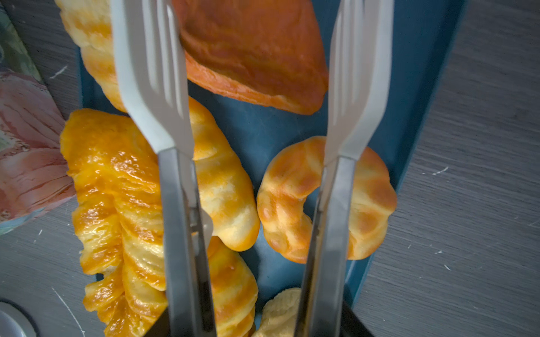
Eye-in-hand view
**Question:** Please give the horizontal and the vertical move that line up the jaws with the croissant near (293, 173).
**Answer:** About 27 mm right and 24 mm up.

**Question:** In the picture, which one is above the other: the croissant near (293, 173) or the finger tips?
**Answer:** In the picture, the croissant near (293, 173) is above the finger tips.

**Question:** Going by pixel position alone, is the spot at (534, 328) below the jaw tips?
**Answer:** Yes.

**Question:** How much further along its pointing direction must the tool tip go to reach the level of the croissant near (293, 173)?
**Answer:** About 59 mm along the axis.

